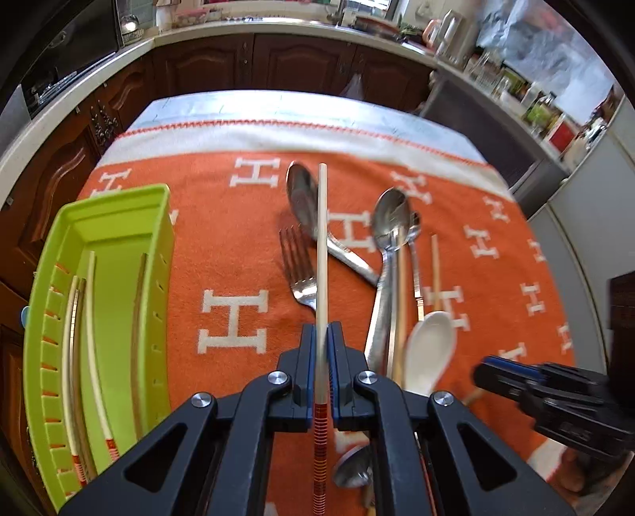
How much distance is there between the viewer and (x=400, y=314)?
0.171m

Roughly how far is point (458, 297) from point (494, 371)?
88 mm

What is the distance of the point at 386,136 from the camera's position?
31.2 centimetres

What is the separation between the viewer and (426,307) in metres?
0.186

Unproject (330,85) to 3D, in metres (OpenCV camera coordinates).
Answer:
(0.057, -0.701, 0.744)

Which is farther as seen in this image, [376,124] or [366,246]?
[376,124]

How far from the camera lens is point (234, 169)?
0.222 meters

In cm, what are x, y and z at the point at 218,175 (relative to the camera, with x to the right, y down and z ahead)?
(-9.6, -9.3, 21.5)

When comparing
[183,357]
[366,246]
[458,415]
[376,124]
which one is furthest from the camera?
[376,124]

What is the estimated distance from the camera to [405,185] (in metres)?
0.256

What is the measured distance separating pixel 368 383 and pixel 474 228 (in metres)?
0.268

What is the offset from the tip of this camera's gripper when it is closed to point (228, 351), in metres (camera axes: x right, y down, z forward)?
(-0.056, 0.019, 0.015)

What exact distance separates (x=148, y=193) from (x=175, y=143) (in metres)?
0.143

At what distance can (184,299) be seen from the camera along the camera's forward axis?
154mm

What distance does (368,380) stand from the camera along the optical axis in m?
0.078

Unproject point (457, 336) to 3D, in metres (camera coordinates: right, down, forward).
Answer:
(0.121, 0.058, 0.180)

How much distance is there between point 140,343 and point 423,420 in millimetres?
127

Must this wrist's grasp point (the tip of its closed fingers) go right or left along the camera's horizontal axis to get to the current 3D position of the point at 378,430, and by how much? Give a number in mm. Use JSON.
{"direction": "right", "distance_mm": 18}

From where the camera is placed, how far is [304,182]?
0.183 m

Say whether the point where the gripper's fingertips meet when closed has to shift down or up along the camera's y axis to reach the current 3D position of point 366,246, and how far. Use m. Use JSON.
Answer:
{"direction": "up", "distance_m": 0.054}

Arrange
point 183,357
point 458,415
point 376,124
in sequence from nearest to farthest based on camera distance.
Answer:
point 458,415, point 183,357, point 376,124

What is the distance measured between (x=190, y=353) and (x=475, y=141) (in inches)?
37.27

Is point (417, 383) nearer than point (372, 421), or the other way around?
point (372, 421)

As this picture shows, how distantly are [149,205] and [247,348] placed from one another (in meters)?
0.127

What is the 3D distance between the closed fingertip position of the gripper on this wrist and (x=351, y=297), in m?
0.058

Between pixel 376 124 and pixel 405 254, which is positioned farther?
pixel 376 124

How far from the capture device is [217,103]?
301 millimetres
